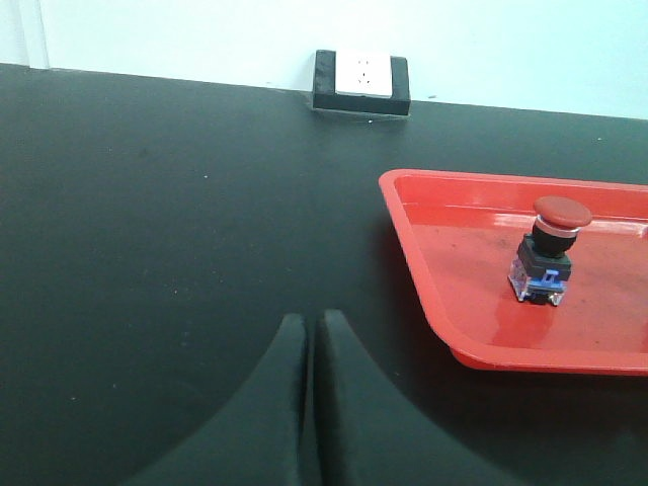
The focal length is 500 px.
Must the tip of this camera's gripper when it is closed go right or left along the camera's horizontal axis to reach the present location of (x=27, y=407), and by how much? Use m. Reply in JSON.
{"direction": "left", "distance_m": 0.149}

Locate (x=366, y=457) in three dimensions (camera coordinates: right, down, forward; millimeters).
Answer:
(7, 30, 64)

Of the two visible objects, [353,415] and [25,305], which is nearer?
[353,415]

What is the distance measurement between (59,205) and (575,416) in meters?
0.42

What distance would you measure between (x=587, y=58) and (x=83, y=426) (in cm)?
86.6

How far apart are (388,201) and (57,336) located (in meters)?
0.27

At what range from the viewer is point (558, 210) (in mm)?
349

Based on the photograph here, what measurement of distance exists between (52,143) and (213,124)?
190 millimetres

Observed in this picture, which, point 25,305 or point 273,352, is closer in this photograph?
point 273,352

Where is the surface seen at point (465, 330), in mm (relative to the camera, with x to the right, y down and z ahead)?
(104, 75, 345)

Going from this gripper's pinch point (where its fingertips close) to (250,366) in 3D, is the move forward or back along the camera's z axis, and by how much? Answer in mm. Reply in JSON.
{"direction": "forward", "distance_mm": 182}

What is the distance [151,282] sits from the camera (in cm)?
36.0

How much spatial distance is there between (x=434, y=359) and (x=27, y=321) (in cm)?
25.7

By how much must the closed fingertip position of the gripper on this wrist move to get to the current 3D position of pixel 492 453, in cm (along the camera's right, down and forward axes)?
(9.4, 9.2, 14.6)

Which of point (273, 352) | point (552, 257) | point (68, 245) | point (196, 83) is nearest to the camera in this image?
point (273, 352)

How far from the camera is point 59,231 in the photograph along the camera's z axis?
405mm

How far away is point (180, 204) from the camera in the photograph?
0.46 metres

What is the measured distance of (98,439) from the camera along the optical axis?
251 millimetres

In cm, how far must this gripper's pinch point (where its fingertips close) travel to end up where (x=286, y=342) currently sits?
2.2

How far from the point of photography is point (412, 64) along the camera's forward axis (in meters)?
0.81

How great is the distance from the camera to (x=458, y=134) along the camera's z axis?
0.71 metres

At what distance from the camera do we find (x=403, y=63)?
0.79m

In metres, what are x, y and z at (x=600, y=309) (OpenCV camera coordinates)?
(0.215, 0.066, 0.380)

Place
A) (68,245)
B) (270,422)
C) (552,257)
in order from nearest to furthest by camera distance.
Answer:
(270,422) → (552,257) → (68,245)

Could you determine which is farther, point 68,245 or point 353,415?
point 68,245

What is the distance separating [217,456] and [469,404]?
0.26 metres

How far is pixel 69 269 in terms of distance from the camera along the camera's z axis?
0.36 m
